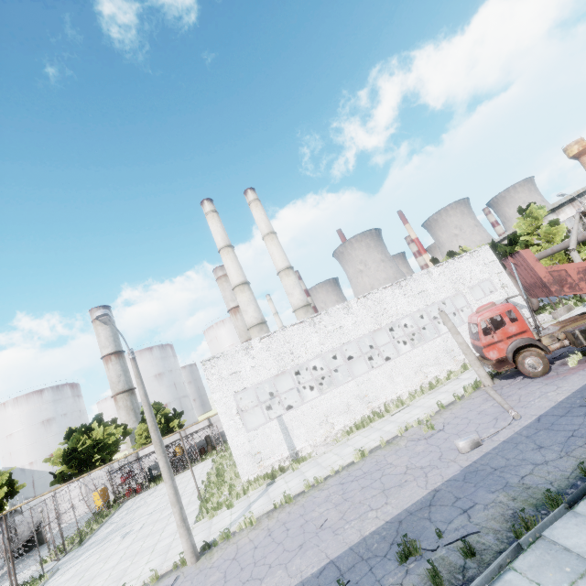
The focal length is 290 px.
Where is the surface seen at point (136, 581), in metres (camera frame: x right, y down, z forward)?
(-6.41, 11.85, 12.02)

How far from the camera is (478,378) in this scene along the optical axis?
18.0 metres

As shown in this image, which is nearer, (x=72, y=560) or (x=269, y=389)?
(x=72, y=560)

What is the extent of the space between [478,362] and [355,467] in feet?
29.3

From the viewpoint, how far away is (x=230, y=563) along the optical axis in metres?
10.3

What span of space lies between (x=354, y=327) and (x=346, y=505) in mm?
12513

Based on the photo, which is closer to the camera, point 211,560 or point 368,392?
point 211,560

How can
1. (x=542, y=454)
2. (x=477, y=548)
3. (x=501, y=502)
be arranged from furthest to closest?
(x=542, y=454) → (x=501, y=502) → (x=477, y=548)

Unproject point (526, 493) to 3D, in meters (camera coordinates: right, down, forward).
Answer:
(5.96, 5.14, 7.50)

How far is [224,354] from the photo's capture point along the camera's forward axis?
19.4 metres

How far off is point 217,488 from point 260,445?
394 cm

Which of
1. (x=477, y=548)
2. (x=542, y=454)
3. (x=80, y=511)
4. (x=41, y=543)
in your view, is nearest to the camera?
(x=477, y=548)

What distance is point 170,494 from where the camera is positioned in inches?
469

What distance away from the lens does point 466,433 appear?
12.0 m

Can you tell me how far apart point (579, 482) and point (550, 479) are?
609 mm

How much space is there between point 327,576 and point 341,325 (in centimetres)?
1499

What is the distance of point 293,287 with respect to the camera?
4228 cm

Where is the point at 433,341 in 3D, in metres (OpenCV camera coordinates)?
(10.80, 3.76, 22.52)

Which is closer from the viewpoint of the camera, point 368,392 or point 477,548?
point 477,548

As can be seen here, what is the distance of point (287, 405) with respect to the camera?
2542 cm

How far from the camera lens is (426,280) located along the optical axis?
2414 cm

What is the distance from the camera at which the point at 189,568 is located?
11258 millimetres

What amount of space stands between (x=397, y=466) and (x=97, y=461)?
130 ft
